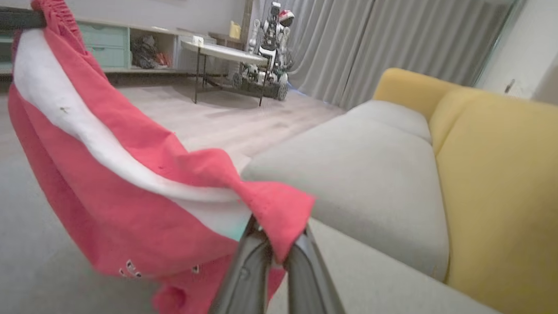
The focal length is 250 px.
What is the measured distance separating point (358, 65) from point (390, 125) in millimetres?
2361

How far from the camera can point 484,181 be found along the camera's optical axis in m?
0.64

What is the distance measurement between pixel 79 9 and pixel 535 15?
346.7cm

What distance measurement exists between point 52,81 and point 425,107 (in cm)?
285.2

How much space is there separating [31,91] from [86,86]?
0.113ft

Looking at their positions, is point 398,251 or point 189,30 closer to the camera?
point 398,251

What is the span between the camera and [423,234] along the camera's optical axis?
58.9 centimetres

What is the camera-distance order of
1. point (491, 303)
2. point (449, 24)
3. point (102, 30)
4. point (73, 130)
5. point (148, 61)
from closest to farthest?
point (73, 130)
point (491, 303)
point (102, 30)
point (148, 61)
point (449, 24)

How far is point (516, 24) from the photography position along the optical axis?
2.35 meters

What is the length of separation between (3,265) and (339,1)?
4.08m

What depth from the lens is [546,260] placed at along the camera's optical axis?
39.8 cm

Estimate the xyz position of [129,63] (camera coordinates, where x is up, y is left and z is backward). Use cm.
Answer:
(78.5, 125.2, -213.6)

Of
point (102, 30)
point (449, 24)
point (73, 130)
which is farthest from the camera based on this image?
point (449, 24)

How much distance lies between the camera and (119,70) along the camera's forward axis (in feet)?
6.81

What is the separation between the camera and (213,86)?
9.655ft

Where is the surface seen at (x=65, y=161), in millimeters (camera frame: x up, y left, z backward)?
(-3, 143, -164)

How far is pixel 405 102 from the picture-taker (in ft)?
8.59

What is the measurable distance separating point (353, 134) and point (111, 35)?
1.97 meters

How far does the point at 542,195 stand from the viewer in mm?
420

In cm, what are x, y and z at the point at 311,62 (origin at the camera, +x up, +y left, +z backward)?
(140.7, -49.0, -392.1)

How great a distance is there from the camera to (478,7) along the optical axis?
2852 millimetres

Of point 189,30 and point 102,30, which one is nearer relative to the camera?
point 102,30

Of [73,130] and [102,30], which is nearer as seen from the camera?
[73,130]
